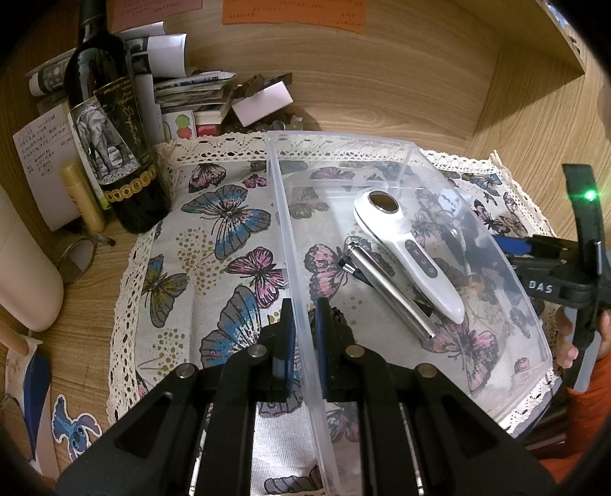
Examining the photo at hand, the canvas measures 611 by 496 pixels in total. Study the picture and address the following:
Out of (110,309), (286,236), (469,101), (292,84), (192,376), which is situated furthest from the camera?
(469,101)

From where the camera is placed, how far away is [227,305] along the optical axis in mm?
165

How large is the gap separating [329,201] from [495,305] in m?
0.213

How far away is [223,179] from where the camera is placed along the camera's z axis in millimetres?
255

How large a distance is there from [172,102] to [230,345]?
23.7cm

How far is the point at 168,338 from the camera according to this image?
14.1 centimetres

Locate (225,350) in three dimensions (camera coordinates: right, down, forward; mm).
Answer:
(-55, 71, 143)

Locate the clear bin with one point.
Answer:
[477, 244]

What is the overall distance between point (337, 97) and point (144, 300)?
0.381 metres

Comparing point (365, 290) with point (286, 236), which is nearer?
point (286, 236)

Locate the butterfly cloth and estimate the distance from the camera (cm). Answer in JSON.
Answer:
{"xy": [214, 267], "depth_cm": 18.6}

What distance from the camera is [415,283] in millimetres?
180

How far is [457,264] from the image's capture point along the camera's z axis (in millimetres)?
208

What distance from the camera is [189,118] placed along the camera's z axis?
0.206 metres

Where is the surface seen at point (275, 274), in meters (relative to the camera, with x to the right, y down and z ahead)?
(-0.024, 0.023, 0.187)

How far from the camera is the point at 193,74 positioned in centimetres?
21.6

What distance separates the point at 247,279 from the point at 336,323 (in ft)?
0.335

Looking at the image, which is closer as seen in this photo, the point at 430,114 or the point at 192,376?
the point at 192,376

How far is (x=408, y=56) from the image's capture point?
10.59 inches
